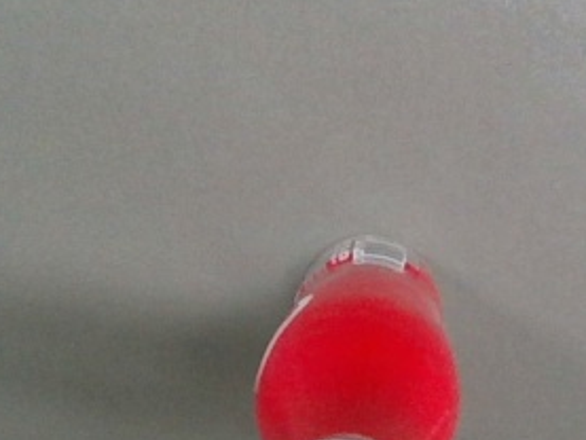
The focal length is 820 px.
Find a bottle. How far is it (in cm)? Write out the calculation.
Position in the image: (356, 386)
Endpoints: (261, 435), (453, 435)
Apparent span = 453 - 261 = 192 px
True span: about 4.3 cm
Distance = focal length * true span / apparent span = 820 * 4.3 / 192 = 18.4 cm
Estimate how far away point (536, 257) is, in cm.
30.2
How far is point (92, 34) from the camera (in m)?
0.286
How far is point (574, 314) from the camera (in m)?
0.306
